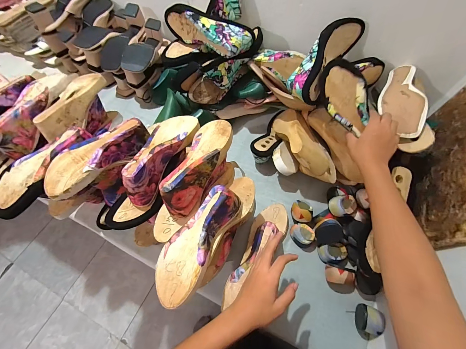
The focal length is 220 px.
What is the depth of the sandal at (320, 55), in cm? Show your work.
Edges: (352, 17), (298, 98)
Physical size ≈ 22.6 cm
Size in pixels = √((352 − 298)² + (98 − 17)²) = 97 px
Distance = focal length × physical size ÷ size in pixels = 220 × 22.6 ÷ 97 = 51.3 cm
